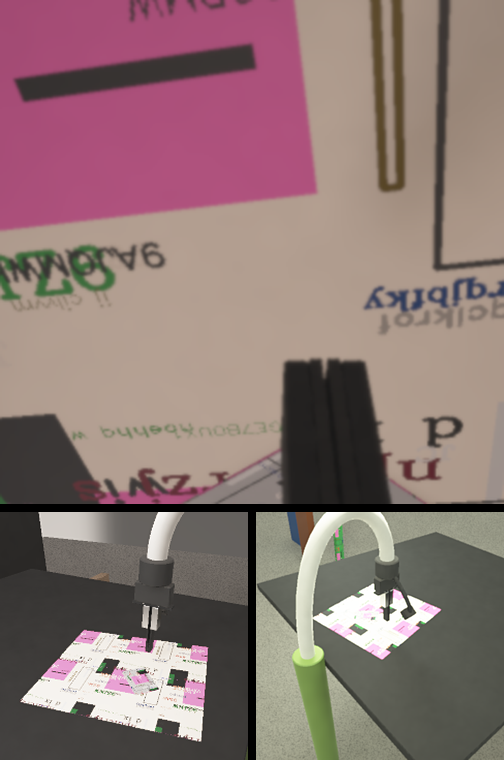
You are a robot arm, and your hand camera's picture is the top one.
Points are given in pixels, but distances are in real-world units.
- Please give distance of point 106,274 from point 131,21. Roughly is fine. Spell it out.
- five centimetres
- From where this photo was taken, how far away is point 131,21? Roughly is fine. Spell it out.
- eight centimetres
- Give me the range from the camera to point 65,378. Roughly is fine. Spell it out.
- thirteen centimetres
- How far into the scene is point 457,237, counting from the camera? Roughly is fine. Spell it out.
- ten centimetres
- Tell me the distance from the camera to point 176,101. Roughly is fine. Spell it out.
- nine centimetres
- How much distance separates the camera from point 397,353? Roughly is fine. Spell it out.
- twelve centimetres
